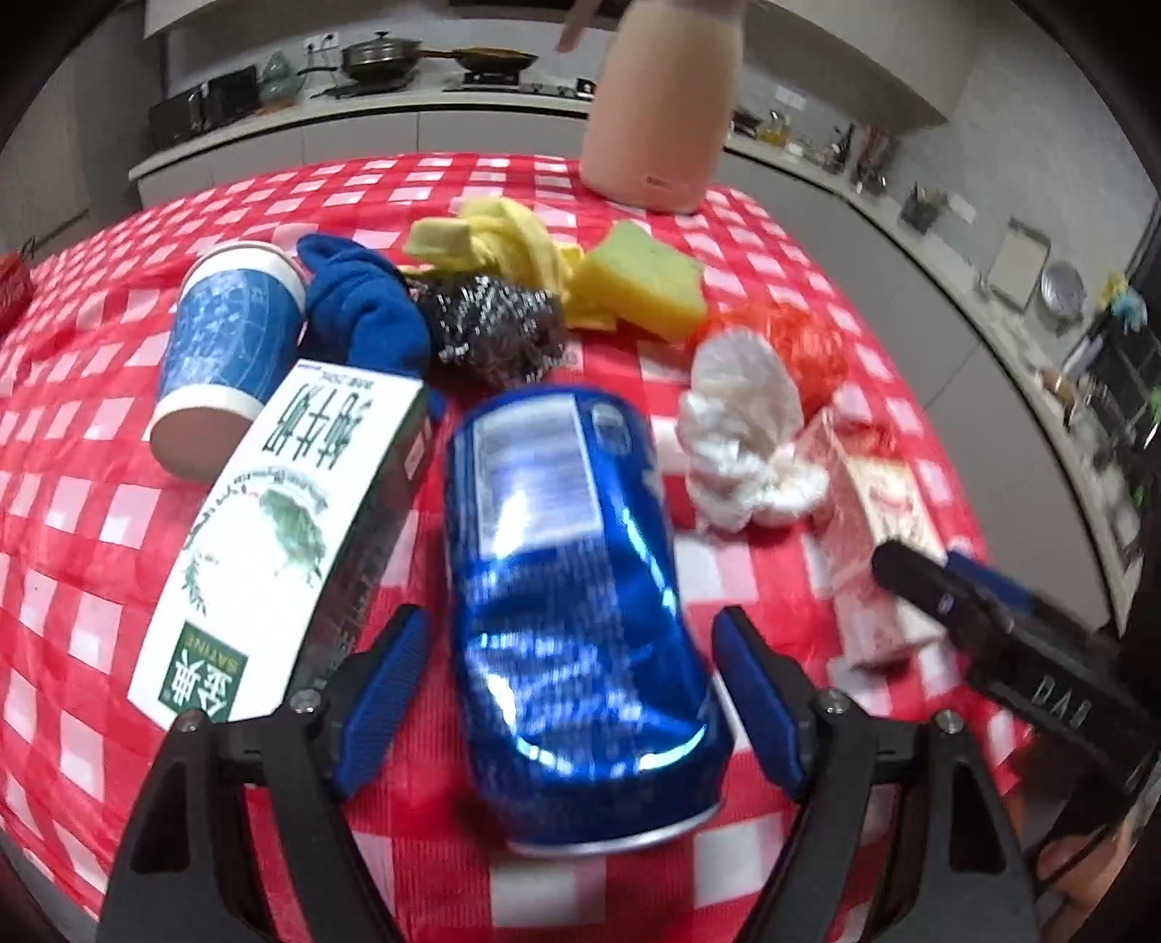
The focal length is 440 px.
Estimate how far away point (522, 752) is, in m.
0.07
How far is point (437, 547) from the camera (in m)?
0.15
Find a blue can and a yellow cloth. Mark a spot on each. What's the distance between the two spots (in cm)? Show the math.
Blue can: pixel (599, 731), depth ≈ 7.5 cm
Yellow cloth: pixel (498, 237), depth ≈ 17.9 cm
Gap in the image plane ≈ 16.8 cm
Depth gap = 17.9 - 7.5 = 10.4 cm
Straight-line distance = sqrt(gap in the image plane^2 + depth gap^2) = sqrt(16.8^2 + 10.4^2) = 19.8 cm
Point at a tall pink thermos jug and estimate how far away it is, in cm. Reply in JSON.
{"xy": [643, 145], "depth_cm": 28.6}
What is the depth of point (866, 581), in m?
0.14
